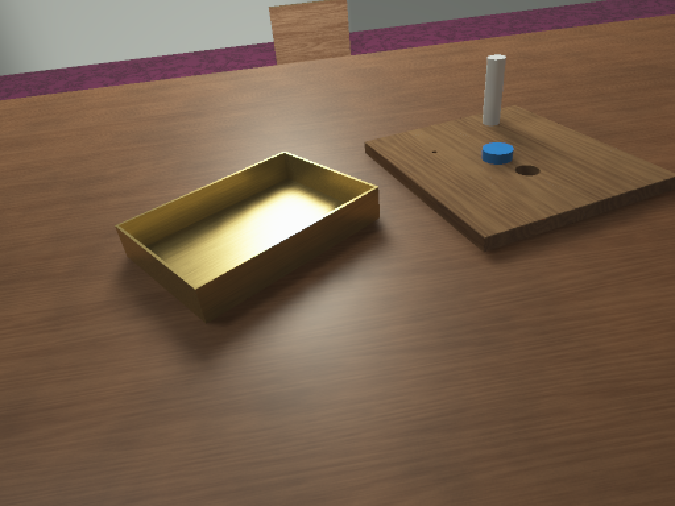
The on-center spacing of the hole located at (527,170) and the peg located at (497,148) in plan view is 32 mm.
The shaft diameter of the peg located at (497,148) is 25 mm.
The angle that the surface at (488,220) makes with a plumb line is 90 deg.
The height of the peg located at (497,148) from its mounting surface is 9 mm.
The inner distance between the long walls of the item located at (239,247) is 107 mm.
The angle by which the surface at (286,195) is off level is 0 deg.
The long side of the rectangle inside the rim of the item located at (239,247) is 152 mm.
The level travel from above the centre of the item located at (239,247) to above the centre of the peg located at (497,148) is 214 mm.
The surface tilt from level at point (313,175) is 90 deg.
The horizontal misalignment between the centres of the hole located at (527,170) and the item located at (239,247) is 223 mm.
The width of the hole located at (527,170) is 19 mm.
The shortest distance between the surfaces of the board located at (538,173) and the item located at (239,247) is 41 mm.
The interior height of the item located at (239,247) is 25 mm.
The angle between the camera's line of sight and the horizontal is 35 deg.
